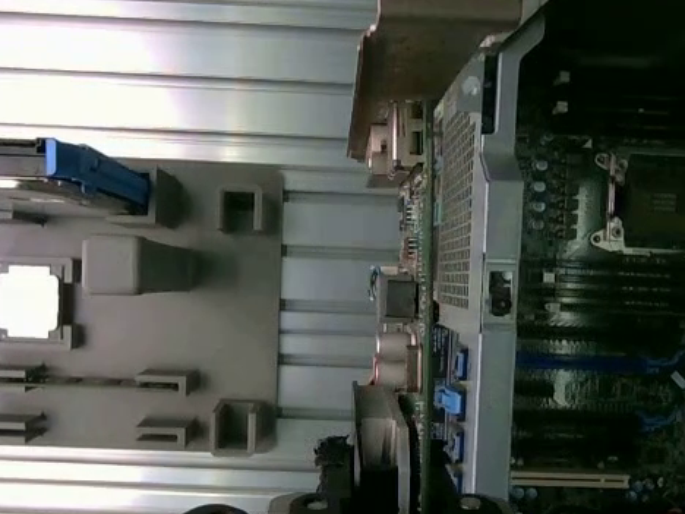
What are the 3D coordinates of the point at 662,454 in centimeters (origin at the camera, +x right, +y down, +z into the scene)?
(23.1, 14.2, 40.1)

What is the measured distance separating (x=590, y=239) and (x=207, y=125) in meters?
0.286

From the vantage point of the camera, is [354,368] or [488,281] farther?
[354,368]

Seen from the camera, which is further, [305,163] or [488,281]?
[305,163]

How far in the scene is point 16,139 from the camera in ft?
0.887

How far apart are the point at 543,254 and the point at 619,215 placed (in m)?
0.060

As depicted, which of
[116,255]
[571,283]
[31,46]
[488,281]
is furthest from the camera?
[31,46]

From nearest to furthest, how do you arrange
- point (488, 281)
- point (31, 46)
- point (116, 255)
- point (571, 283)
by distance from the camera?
point (488, 281) → point (116, 255) → point (571, 283) → point (31, 46)

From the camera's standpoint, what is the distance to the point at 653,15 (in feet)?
1.058

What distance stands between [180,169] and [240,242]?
0.225 ft

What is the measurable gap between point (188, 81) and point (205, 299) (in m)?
0.159

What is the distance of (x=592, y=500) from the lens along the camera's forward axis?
0.399 m

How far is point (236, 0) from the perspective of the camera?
0.428 metres

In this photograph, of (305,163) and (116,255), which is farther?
(305,163)

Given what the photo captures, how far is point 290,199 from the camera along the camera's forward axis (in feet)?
1.391

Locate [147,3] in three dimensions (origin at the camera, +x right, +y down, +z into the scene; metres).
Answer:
(-0.142, -0.183, 0.429)

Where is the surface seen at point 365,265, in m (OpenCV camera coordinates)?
(0.017, 0.007, 0.422)

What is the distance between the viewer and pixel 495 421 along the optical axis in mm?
253

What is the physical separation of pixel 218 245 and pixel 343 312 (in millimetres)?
102

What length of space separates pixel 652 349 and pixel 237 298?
299mm

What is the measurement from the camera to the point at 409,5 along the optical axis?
0.337 ft

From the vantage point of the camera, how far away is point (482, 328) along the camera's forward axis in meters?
0.255

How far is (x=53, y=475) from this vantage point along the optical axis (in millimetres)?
419
